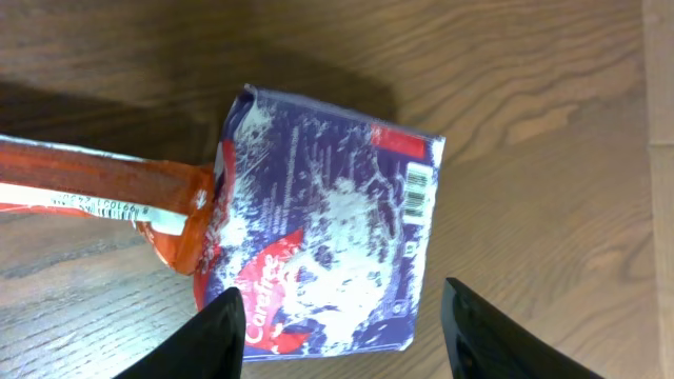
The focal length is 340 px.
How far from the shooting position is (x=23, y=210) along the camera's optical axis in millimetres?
156

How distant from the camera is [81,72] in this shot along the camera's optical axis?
0.163 meters

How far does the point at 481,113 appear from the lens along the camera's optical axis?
11.46 inches

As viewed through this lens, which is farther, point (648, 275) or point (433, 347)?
point (648, 275)

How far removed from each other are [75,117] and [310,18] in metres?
0.141

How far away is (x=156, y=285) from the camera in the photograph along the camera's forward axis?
184mm

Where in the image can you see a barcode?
(418, 195)

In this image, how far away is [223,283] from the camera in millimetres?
143

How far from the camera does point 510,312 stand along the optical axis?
33.0cm

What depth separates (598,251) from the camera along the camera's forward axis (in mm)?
401

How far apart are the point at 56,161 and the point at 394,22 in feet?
0.712

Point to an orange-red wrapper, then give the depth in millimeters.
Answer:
(95, 190), 131 millimeters

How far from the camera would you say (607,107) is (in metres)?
0.387

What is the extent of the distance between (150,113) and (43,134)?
4.6 cm

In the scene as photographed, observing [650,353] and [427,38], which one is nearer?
[427,38]

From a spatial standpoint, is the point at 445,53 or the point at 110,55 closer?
the point at 110,55

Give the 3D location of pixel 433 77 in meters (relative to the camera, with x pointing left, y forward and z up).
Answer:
(-0.077, 0.263, 0.086)

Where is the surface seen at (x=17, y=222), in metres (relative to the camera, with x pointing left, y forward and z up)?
(0.145, 0.155, -0.016)

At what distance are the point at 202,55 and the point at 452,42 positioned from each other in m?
0.191
